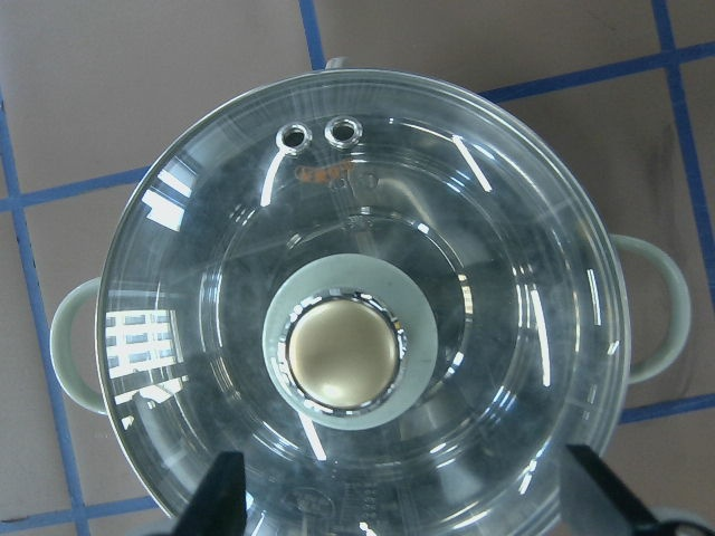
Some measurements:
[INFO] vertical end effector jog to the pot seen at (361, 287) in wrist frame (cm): up by 4.8
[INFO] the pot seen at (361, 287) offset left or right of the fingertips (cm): left by 1.2
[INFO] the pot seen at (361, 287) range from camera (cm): 19.6
